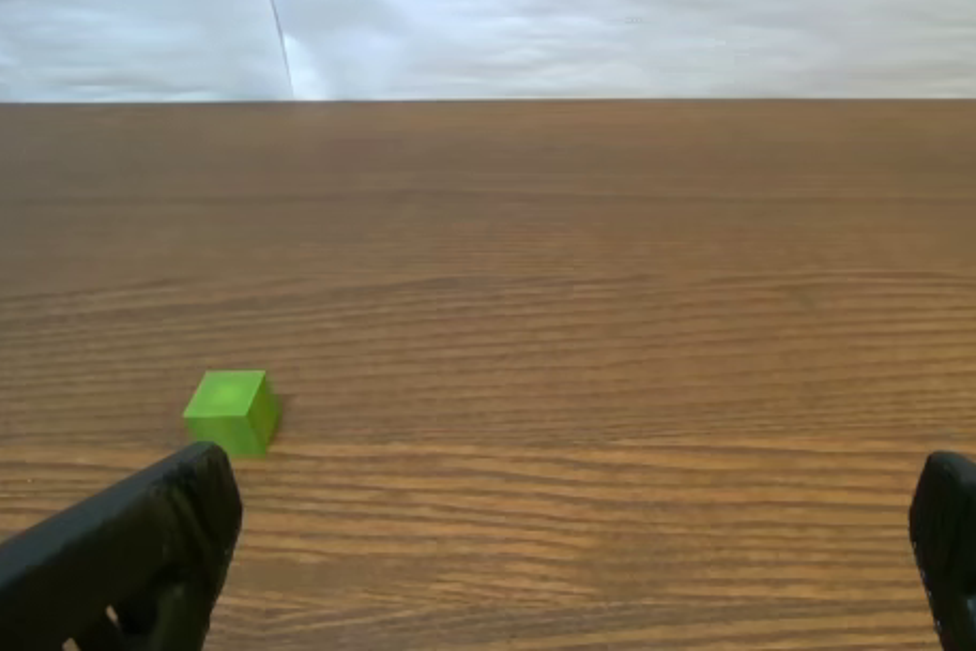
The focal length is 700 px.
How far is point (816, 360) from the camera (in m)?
0.35
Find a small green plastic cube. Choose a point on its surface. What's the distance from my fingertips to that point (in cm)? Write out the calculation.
Where the fingertips would meet: at (572, 488), depth ≈ 9.9 cm
Small green plastic cube: at (234, 405), depth ≈ 29.0 cm
Ahead = object depth − fingertip depth = 29.0 − 9.9 = 19.1 cm
Right of the fingertips ≈ -14.0 cm
Down from the fingertips ≈ 2.5 cm
Straight-line distance = √(ahead² + right² + down²) = √(19.1² + (-14.0)² + 2.5²) = 23.8 cm
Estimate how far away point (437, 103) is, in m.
0.61
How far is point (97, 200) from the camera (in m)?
0.48
